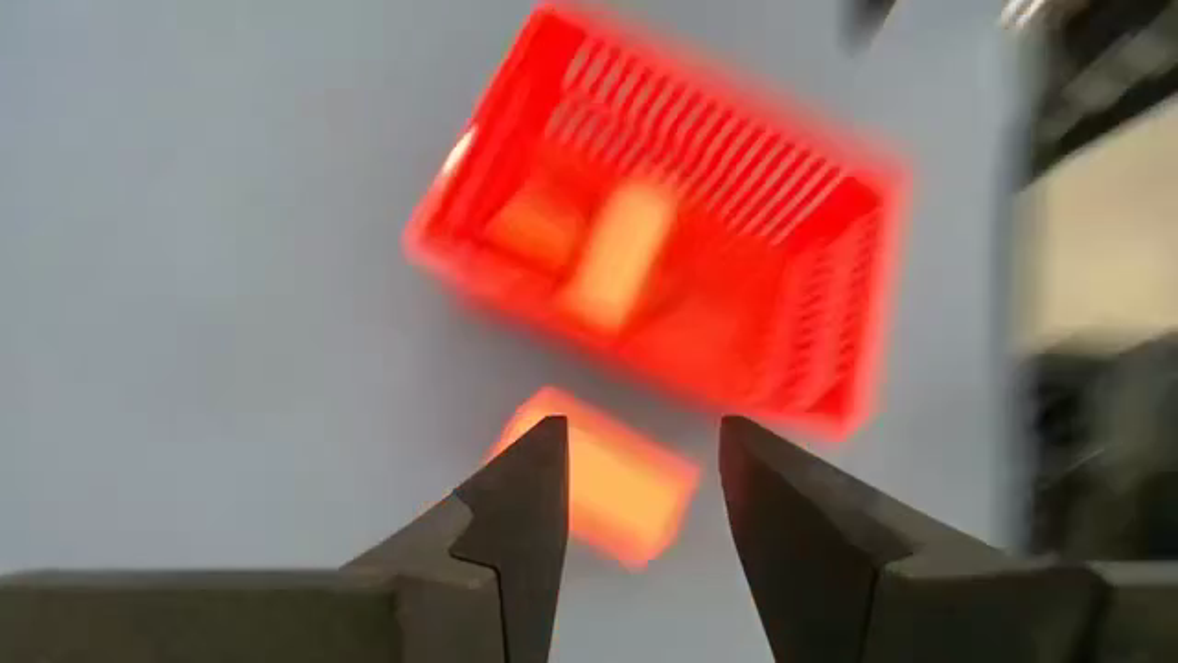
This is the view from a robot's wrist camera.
1. gripper aperture needed for the red slotted tray?
approximately 12 cm
2. Length of the red slotted tray?
approximately 17 cm
3. What's the camera depth reading for the orange block at (632, 481)?
approximately 22 cm
